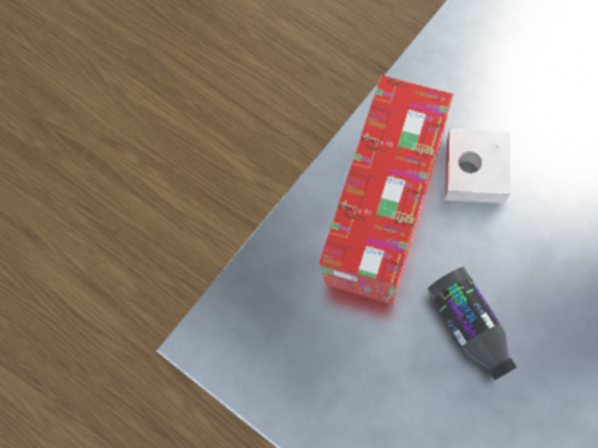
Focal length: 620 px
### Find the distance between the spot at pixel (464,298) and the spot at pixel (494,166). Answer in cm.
17.9

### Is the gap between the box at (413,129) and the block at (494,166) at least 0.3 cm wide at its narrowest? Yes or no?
Yes

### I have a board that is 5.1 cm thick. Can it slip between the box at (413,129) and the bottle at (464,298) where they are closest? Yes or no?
No

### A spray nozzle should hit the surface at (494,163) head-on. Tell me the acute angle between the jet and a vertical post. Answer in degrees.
0

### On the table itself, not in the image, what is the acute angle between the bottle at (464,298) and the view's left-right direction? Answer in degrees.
62

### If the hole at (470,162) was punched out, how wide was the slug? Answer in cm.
3.0

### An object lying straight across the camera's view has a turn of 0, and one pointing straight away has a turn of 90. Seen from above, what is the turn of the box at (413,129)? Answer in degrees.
72

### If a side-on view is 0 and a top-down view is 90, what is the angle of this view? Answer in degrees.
70

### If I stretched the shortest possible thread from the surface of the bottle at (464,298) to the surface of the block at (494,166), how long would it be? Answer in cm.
9.5

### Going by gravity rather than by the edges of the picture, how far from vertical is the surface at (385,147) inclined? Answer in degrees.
90

